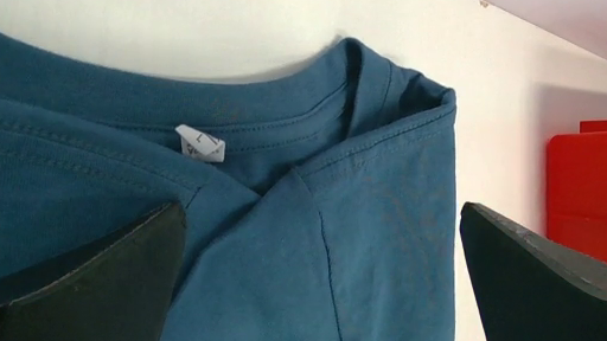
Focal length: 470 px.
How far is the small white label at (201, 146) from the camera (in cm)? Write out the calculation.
True size ≈ 1.7 cm
Opposite edges: (180, 138), (224, 155)
Size in the image = √((224 - 180)² + (155 - 138)²) = 47 px
Depth = focal length · true size / size in the image = 470 · 1.7 / 47 = 17.0 cm
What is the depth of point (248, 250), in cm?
17.5
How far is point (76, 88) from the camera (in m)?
0.14
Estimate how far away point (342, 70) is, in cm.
21.0
